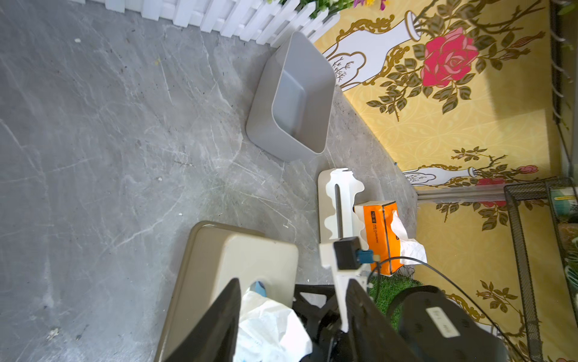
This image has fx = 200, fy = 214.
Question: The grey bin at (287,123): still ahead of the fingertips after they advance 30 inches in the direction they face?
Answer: No

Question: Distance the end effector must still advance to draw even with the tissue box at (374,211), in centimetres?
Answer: Close to 33.9 centimetres.

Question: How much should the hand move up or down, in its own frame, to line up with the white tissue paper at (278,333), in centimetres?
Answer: Go 14.3 centimetres down.

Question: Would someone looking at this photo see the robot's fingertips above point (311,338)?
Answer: Yes.

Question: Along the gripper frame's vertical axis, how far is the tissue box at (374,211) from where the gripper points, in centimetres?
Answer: Shift 20.6 centimetres down.

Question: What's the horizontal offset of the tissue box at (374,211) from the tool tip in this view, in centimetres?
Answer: For the tissue box at (374,211): 20.5 centimetres right.

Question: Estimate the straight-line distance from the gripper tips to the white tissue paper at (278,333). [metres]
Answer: 0.154 metres in a straight line.

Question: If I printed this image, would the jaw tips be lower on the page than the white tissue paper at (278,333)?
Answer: No.

